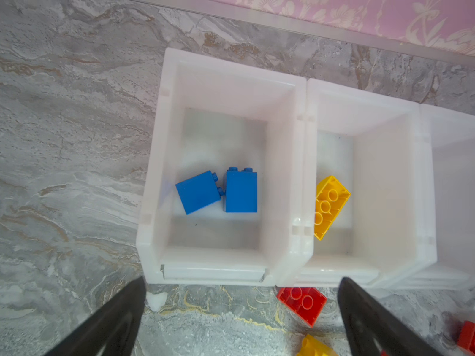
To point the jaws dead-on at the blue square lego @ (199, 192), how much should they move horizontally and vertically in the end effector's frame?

left 4.1 cm / down 2.0 cm

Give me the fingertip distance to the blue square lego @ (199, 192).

12.6 cm

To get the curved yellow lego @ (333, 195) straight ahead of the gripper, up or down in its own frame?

down

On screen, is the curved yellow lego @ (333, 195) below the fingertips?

no

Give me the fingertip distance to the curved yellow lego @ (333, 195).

17.7 cm

